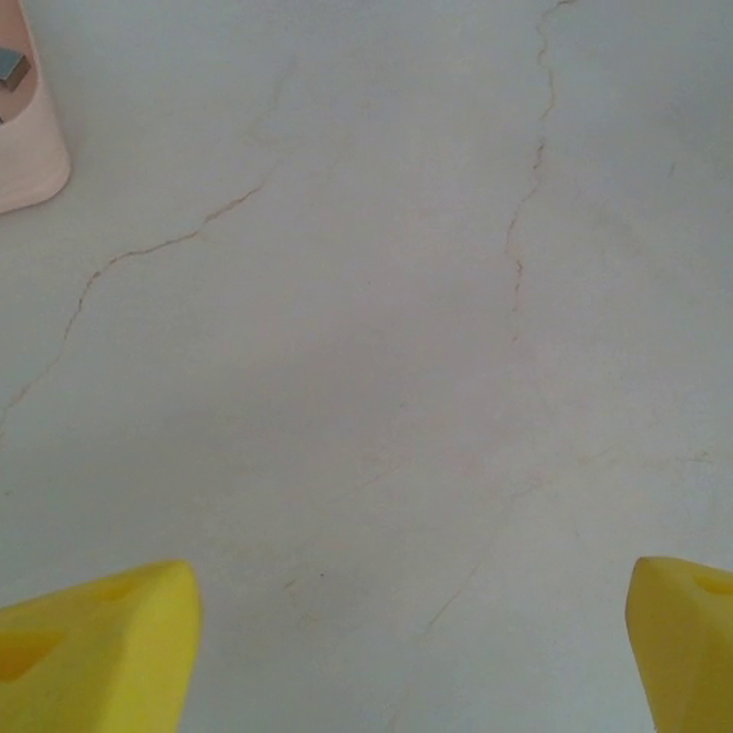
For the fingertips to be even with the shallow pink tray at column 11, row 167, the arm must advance 5.4 in.
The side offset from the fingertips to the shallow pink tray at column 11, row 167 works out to 5.2 in to the left.
